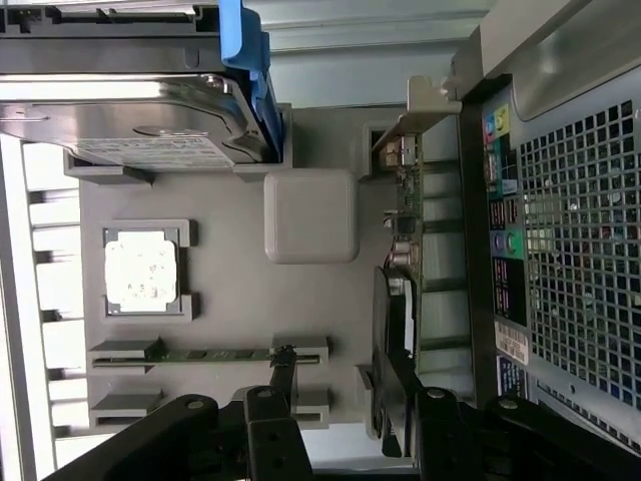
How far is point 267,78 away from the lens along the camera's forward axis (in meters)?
0.136

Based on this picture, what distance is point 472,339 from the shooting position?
25.3cm

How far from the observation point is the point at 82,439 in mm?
269

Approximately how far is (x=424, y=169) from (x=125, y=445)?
9.13 inches

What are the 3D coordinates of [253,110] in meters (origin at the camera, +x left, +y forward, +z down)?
(0.022, 0.133, -0.046)

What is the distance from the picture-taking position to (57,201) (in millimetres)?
262

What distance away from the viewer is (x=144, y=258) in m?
0.241

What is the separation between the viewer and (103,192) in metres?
0.253

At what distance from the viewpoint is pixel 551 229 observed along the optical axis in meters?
0.186

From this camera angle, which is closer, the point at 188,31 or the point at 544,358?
the point at 188,31

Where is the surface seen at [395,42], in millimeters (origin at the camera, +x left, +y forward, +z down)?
(-50, 260, -134)

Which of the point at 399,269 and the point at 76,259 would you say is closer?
the point at 399,269

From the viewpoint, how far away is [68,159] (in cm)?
21.3

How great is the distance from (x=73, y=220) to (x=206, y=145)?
0.484ft

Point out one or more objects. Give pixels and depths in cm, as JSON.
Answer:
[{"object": "green memory stick", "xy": [211, 355], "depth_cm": 24.7}, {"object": "gpu", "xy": [408, 214], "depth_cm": 19.3}, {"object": "silver hard drive", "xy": [131, 120], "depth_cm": 13.5}, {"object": "processor chip", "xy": [141, 272], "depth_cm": 24.1}]

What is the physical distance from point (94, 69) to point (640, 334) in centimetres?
19.6

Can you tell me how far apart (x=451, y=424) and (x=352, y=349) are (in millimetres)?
175
